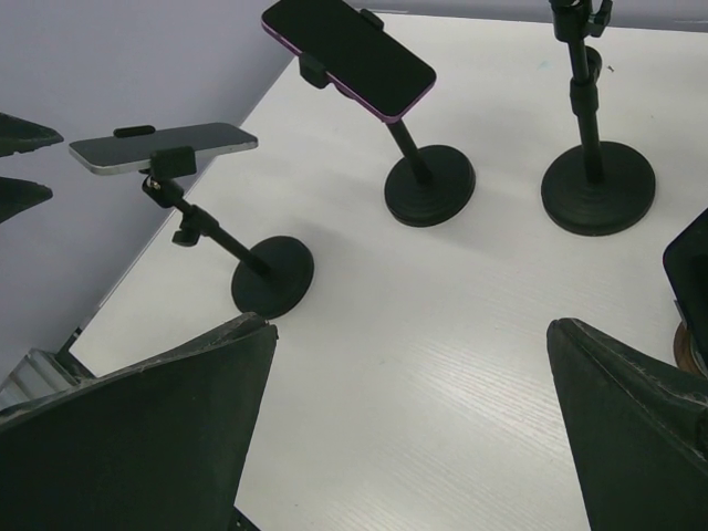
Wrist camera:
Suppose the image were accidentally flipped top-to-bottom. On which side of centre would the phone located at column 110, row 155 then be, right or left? Left.
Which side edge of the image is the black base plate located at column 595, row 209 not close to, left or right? Left.
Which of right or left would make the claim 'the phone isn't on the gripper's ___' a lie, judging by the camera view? Left.
